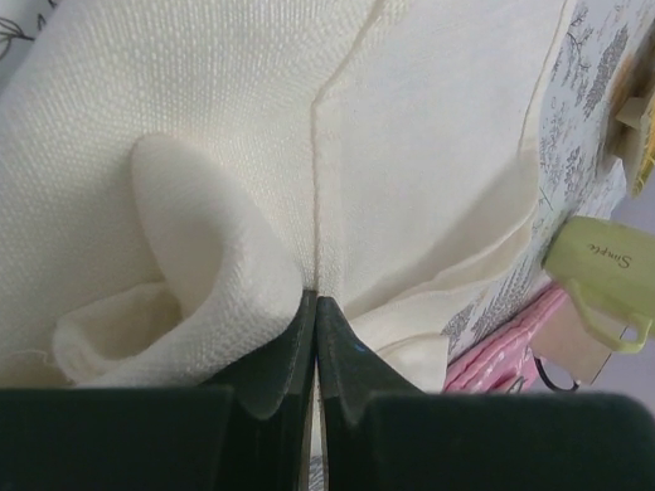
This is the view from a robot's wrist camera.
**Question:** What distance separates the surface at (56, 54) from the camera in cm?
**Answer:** 6.9 cm

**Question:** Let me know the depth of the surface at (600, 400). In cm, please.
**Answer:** 3.4 cm

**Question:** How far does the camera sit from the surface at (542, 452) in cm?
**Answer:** 3.1 cm

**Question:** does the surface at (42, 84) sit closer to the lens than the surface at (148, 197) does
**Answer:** yes

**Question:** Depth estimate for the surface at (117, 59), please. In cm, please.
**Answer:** 7.7 cm

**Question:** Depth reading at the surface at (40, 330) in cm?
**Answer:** 8.7 cm

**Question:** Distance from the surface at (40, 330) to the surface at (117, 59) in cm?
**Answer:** 4.9 cm

